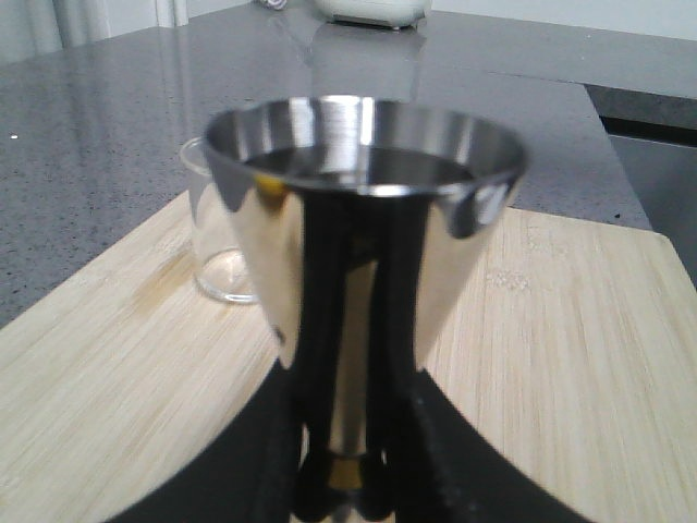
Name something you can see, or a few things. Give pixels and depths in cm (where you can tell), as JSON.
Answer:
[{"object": "jigger", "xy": [359, 208], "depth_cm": 5.7}, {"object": "beaker", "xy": [219, 251]}]

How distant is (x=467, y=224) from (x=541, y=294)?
20.8cm

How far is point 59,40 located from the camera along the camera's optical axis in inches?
25.81

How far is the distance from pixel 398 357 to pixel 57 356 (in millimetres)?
168

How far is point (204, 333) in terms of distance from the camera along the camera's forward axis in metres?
0.213

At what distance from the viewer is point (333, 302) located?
0.217ft

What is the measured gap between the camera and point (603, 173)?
44.6 centimetres

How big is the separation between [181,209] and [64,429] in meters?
0.151

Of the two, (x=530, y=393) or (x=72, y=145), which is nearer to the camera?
(x=530, y=393)

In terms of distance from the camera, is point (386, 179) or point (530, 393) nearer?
point (386, 179)

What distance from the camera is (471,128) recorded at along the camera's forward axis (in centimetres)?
8.8

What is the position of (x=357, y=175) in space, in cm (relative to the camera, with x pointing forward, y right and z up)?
(9.8, 0.2, 1.2)

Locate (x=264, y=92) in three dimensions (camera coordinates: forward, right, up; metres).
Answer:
(0.574, -0.091, 0.157)

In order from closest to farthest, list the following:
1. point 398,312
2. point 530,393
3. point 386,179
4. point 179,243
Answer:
point 398,312
point 386,179
point 530,393
point 179,243

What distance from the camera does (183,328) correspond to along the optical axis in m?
0.214

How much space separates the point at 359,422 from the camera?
84 mm

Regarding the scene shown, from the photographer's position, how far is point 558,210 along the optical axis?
0.377m

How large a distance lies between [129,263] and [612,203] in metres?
0.332
